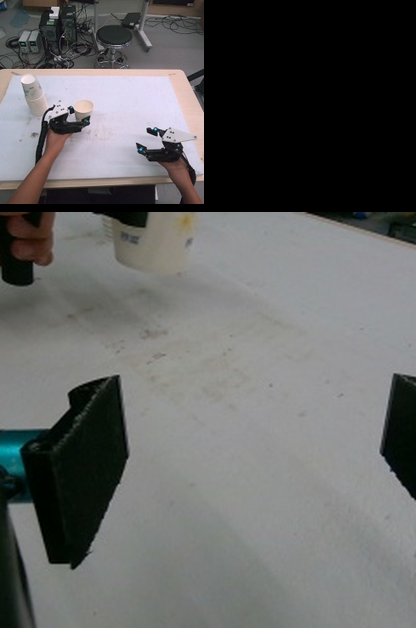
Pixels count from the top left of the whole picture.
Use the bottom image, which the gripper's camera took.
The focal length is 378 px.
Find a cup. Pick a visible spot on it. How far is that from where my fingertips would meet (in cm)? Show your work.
Where the fingertips would meet: pixel (255, 441), depth ≈ 11.2 cm
Cup: pixel (156, 238), depth ≈ 25.5 cm
Ahead = object depth - fingertip depth = 25.5 - 11.2 = 14.3 cm
Right of the fingertips ≈ -5.5 cm
Down from the fingertips ≈ -12.9 cm
Straight-line distance = √(ahead² + right² + down²) = √(14.3² + (-5.5)² + (-12.9)²) = 20.0 cm
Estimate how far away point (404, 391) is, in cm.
10.2
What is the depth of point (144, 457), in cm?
20.1
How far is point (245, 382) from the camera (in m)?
0.247
